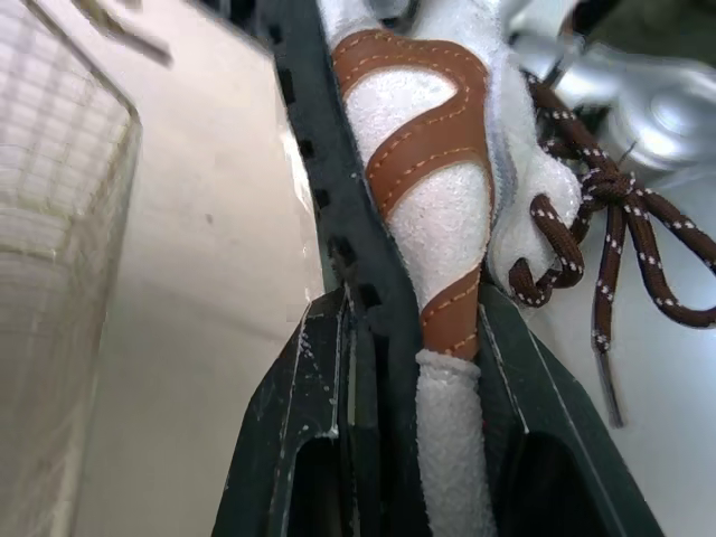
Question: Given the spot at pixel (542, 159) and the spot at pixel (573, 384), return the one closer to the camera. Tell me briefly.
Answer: It's the spot at pixel (573, 384).

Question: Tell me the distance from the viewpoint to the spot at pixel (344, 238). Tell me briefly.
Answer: 7.7 cm.

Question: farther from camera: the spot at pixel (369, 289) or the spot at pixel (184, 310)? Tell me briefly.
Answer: I'd go with the spot at pixel (184, 310).

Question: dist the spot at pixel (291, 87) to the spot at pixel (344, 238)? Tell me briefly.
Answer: Approximately 3.7 cm.

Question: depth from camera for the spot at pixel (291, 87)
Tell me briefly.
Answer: Around 9.1 cm.

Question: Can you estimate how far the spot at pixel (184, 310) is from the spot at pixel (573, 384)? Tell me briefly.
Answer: I'd say 26.6 cm.

